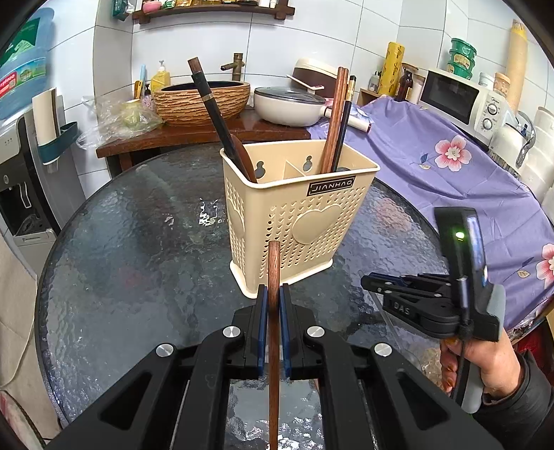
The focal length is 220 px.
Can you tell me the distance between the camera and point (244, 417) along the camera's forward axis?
5.63 inches

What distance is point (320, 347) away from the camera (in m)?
0.07

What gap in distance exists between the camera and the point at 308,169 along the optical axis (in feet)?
0.80

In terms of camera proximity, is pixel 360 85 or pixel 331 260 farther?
pixel 360 85

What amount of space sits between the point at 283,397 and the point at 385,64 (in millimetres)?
1420

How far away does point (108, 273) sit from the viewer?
23.3cm

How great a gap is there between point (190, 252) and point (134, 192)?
0.721 ft

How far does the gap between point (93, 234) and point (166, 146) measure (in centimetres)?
46.1

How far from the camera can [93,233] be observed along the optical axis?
0.913 ft

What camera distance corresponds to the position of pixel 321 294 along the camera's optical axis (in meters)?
0.26

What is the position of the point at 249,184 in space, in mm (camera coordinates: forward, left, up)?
(139, 18, 26)

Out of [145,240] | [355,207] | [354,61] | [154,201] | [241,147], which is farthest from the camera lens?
[354,61]

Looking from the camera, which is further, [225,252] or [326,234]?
[225,252]

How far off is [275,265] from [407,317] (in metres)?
0.12

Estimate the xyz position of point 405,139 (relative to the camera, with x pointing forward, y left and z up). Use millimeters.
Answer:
(764, -552, 372)

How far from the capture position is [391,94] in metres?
0.92

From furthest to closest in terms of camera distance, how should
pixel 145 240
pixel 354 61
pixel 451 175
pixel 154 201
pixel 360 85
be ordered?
pixel 360 85 > pixel 354 61 > pixel 451 175 > pixel 154 201 > pixel 145 240

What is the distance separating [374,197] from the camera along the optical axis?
0.47 metres

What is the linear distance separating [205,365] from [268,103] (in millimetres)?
793

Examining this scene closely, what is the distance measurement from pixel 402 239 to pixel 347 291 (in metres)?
0.19

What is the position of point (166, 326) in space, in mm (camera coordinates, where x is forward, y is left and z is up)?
(201, 124, -113)

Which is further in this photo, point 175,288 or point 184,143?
point 184,143

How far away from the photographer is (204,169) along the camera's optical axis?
463 mm
